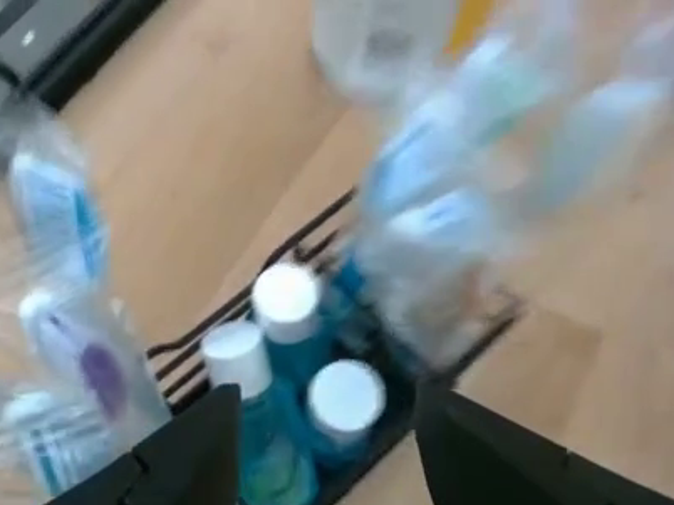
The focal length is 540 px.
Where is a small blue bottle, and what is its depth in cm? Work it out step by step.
Location: (284, 296)
Opposite edges: (264, 334), (322, 320)
Span in pixels = √((322 - 264)² + (334 - 320)²) = 60 px
Real span ≈ 2.1 cm
Distance from the camera = focal length × real span / span in pixels = 540 × 2.1 / 60 = 18.9 cm
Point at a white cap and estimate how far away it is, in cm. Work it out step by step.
Location: (232, 344)
Opposite edges: (226, 323), (245, 399)
Span in pixels = √((245 - 226)² + (399 - 323)²) = 78 px
Real span ≈ 2.8 cm
Distance from the camera = focal length × real span / span in pixels = 540 × 2.8 / 78 = 19.4 cm
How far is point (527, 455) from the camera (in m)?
0.07
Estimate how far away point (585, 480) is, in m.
0.07
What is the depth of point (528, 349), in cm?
27.7
